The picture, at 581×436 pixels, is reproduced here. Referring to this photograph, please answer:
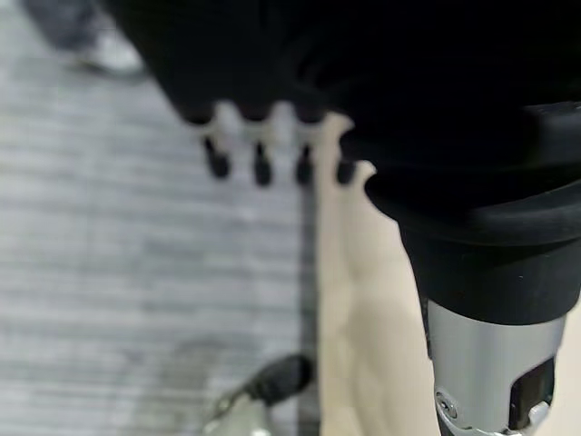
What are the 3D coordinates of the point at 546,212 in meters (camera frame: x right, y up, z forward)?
(0.056, 0.005, 0.064)

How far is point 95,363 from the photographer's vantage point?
56.0 centimetres

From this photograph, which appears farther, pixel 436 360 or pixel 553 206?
pixel 436 360

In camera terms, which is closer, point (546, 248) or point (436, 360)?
point (546, 248)

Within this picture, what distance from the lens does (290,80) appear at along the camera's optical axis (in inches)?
3.17

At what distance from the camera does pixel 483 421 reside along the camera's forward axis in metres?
0.105

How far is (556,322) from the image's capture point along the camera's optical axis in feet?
0.287

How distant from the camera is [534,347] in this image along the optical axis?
90 mm

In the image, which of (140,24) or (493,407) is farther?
(493,407)

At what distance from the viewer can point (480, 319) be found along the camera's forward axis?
91mm

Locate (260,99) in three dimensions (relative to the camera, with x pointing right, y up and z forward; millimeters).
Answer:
(-11, 43, 90)

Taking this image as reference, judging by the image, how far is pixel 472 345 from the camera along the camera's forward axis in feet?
0.315

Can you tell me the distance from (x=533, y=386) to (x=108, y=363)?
68.1 centimetres

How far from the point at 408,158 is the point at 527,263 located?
4.6 cm

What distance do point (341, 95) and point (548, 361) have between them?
0.356ft

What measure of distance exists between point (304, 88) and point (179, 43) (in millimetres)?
34

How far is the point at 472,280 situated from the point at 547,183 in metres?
0.033

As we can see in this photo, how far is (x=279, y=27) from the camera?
0.068 m

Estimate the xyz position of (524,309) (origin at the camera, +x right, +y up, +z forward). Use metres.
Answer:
(0.067, -0.022, 0.084)

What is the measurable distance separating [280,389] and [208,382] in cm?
14.5

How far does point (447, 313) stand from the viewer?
0.098m
